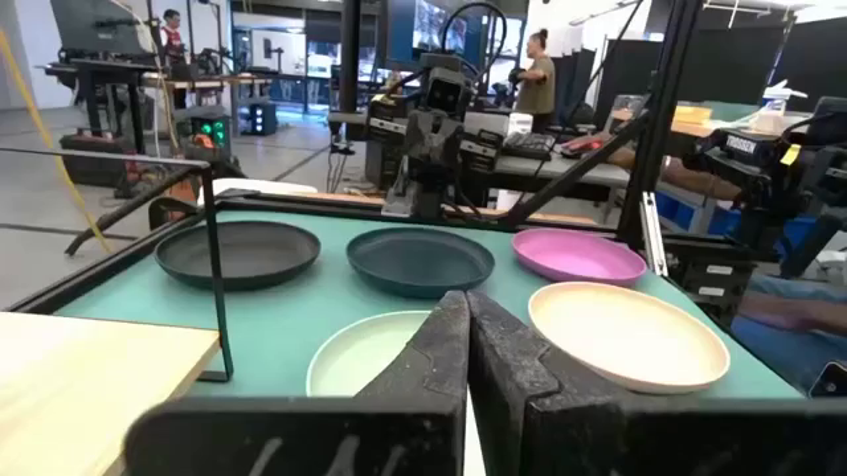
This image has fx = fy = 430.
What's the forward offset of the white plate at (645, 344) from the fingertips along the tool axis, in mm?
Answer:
290
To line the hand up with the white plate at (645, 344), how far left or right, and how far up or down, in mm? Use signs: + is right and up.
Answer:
[219, -199]
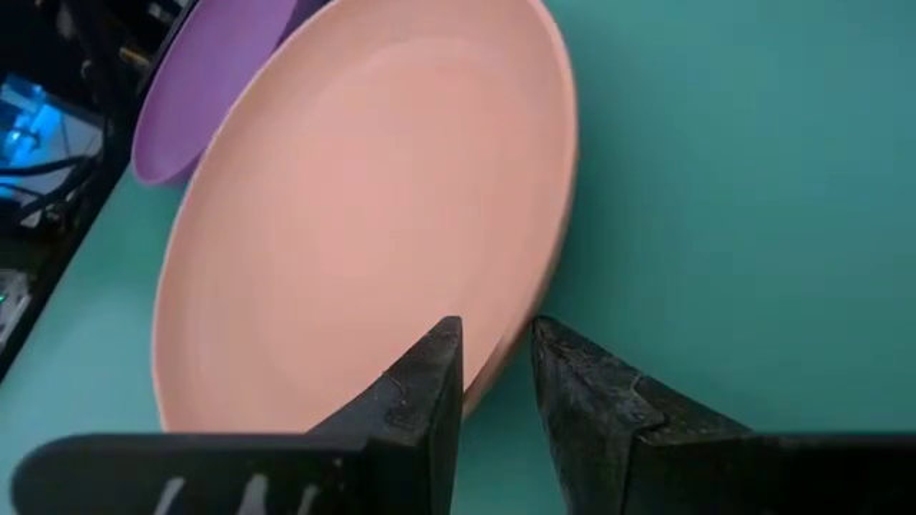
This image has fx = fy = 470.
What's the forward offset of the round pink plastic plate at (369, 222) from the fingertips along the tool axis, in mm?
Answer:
78
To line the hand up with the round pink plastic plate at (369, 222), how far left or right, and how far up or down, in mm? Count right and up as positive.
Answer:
[-46, 8]
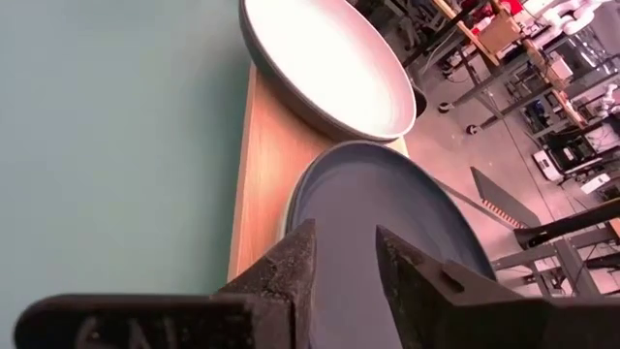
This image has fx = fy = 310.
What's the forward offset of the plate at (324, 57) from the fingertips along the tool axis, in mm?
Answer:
249
